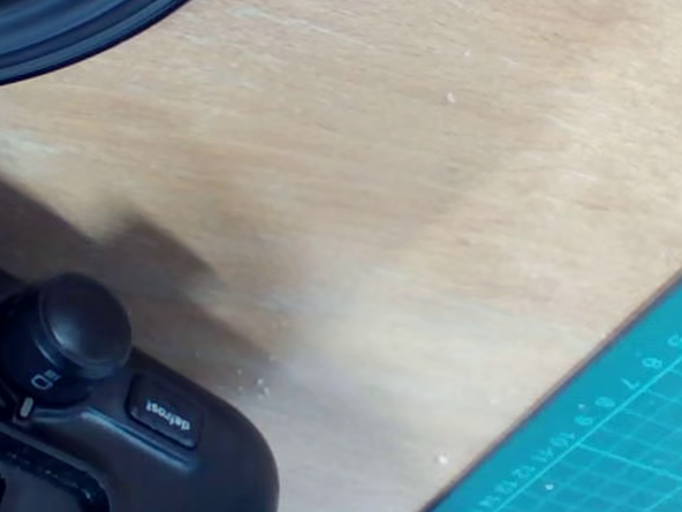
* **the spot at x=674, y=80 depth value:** 253 millimetres
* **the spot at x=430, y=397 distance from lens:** 361 millimetres
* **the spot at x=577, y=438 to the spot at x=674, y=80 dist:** 175 millimetres
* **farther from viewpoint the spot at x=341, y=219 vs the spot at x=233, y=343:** The spot at x=233, y=343
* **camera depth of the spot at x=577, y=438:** 370 millimetres
